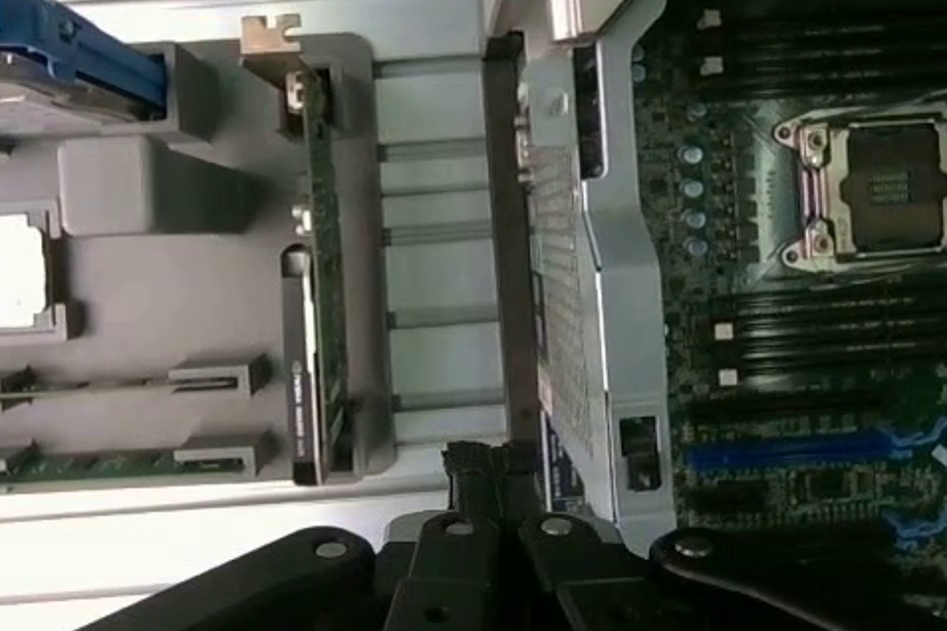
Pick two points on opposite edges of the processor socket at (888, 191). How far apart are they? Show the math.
True span ≈ 7.1 cm
Endpoints: (883, 109), (893, 266)
Apparent span = √((893 − 883)² + (266 − 109)²) = 157 px
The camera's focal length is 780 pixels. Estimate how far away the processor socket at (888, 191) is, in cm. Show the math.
Depth = focal length × true span ÷ apparent span = 780 × 7.1 ÷ 157 = 35.3 cm
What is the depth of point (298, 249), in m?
0.30
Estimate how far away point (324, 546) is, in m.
0.10
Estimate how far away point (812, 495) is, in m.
0.36
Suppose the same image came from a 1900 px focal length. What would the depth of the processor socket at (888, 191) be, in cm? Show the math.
Depth = focal length × true span ÷ apparent span = 1900 × 7.1 ÷ 157 = 85.9 cm
